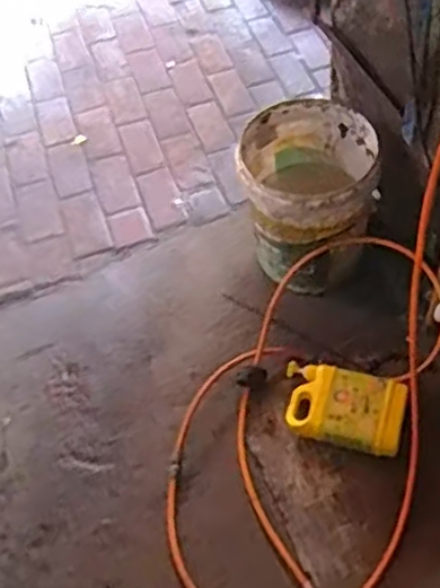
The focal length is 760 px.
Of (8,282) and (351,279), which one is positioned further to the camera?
(8,282)

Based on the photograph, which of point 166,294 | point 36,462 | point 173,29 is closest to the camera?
point 36,462

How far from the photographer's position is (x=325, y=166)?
1716mm

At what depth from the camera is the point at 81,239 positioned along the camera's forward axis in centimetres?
194.5

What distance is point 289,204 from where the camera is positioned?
1.485 metres

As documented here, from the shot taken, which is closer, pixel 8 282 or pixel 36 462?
pixel 36 462

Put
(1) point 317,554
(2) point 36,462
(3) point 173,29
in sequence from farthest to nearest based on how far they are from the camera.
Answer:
(3) point 173,29, (2) point 36,462, (1) point 317,554

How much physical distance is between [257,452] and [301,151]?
648mm

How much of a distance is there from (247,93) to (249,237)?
53.9 centimetres

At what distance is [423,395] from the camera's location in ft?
5.113

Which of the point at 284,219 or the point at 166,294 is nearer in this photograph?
the point at 284,219

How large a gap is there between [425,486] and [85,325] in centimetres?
80.8

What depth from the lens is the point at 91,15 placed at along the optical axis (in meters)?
2.345

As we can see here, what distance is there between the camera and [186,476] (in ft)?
5.160

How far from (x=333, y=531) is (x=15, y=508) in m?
0.600

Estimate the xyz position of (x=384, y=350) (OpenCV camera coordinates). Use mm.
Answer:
(350, 119, 1633)

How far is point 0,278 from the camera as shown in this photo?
6.229 feet

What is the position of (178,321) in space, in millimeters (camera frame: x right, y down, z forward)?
(-88, 55, 1752)

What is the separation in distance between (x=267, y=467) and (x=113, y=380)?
380mm

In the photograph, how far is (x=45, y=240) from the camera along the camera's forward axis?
1.946 metres

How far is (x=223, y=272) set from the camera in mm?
1778

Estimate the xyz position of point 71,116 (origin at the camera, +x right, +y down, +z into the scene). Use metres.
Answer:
(-0.415, -0.497, 2.147)

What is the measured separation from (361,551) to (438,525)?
156 mm
